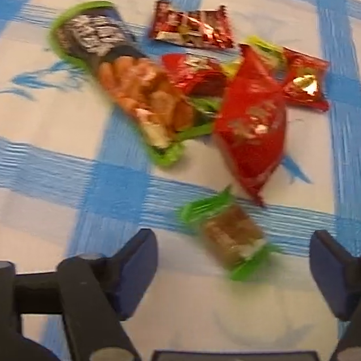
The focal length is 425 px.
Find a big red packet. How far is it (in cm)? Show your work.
Position in the image: (254, 124)
Opposite edges: (217, 113), (285, 136)
Size in the image = √((285 − 217)² + (136 − 113)²) = 72 px
Physical size ≈ 3.3 cm
Distance = focal length × physical size ÷ size in the image = 425 × 3.3 ÷ 72 = 19.5 cm
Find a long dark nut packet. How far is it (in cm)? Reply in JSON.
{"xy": [125, 72], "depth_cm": 20.7}
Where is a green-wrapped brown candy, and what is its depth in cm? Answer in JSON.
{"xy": [229, 233], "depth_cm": 17.5}
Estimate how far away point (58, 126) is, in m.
0.20
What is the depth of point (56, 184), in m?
0.18
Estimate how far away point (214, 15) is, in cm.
27.1
